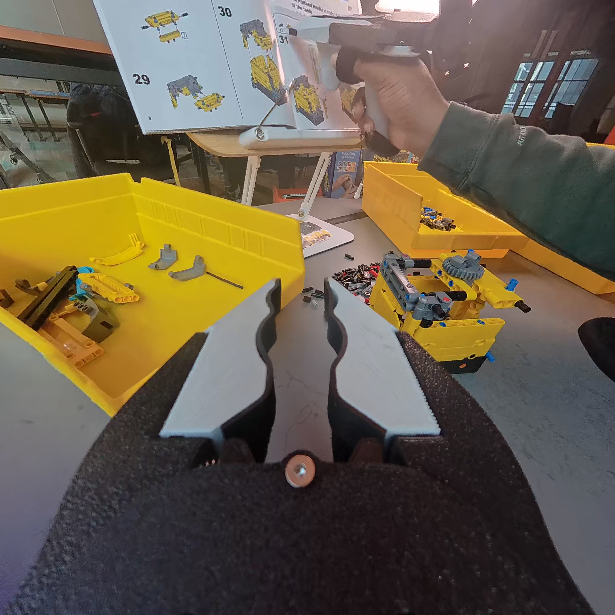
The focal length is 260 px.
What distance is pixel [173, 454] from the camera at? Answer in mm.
approx. 58 mm
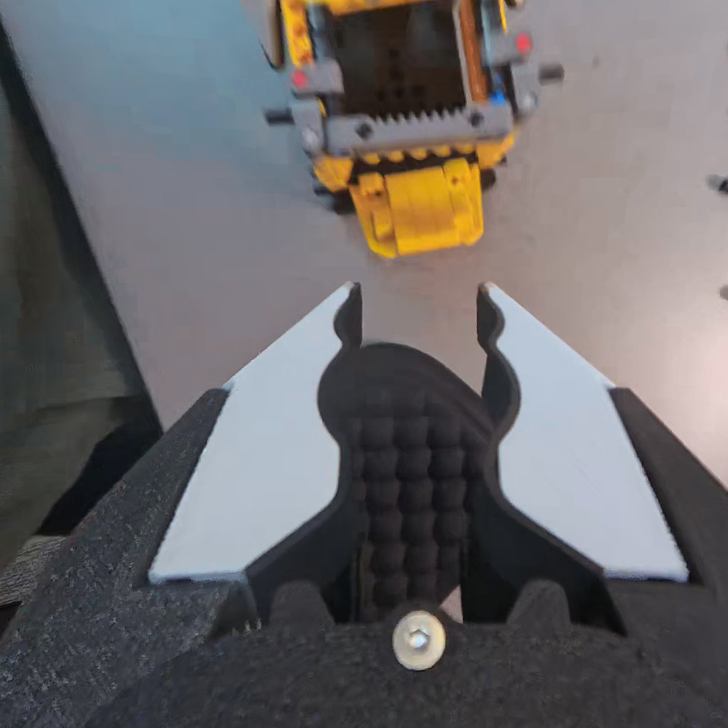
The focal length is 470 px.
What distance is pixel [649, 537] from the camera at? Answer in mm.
approx. 63 mm
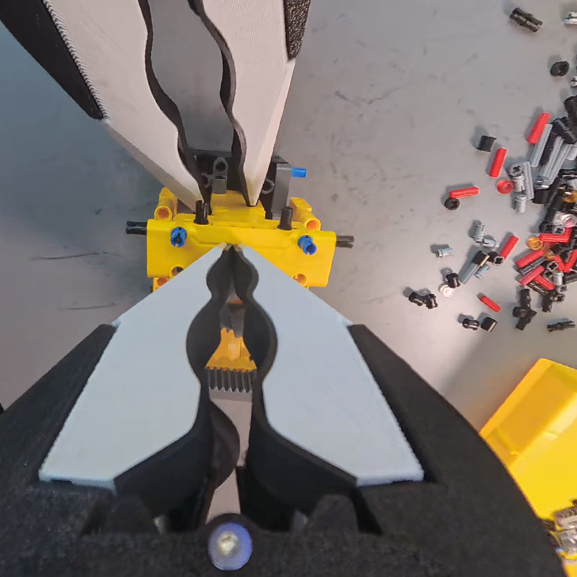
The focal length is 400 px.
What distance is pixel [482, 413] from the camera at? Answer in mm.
approx. 345 mm
